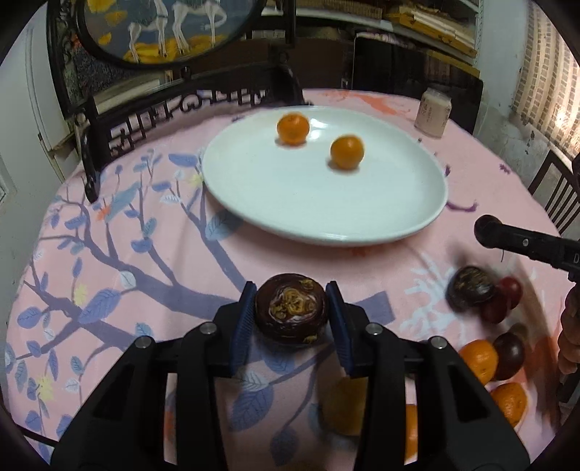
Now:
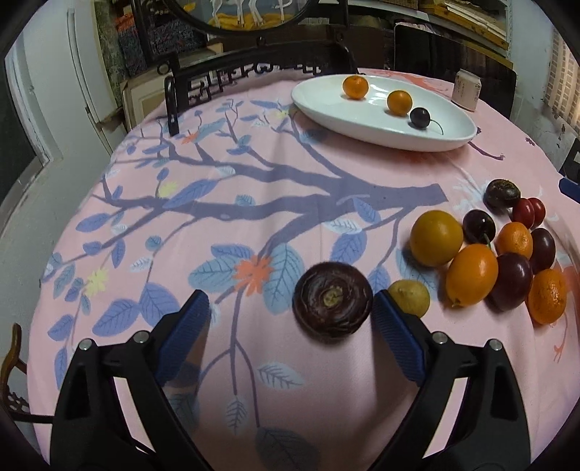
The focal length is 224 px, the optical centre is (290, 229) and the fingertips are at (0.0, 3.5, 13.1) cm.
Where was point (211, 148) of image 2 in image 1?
[118, 237]
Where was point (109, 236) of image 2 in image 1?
[43, 340]
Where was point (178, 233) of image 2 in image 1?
[93, 361]
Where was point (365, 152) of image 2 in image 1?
[288, 249]
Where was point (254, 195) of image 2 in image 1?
[152, 325]
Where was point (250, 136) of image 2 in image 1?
[156, 221]
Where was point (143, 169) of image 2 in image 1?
[64, 253]
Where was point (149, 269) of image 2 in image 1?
[80, 393]
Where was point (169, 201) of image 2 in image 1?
[82, 313]
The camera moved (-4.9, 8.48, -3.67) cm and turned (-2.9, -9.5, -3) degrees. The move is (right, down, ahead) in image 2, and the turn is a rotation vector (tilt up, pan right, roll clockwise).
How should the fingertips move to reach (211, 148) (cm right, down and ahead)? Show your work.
Match in image 1: (118, 237)
Lens distortion: too large to triangulate
Estimated depth ≈ 23.8 cm
Right of the camera ≈ -9.2 cm
Down from the camera ≈ -9.5 cm
Offset = (right, down, depth) − fingertips = (-9.2, -9.5, 23.8) − (0.0, 3.5, 13.1) = (-9.2, -13.0, 10.7) cm
Would closing now pinch that exact spot? no
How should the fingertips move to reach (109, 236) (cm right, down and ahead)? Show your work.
Match in image 1: (43, 340)
Lens distortion: too large to triangulate
Estimated depth ≈ 16.9 cm
Right of the camera ≈ -18.1 cm
Down from the camera ≈ 0.6 cm
Offset = (right, down, depth) − fingertips = (-18.1, 0.6, 16.9) − (0.0, 3.5, 13.1) = (-18.1, -2.9, 3.8) cm
Would closing now pinch that exact spot? no
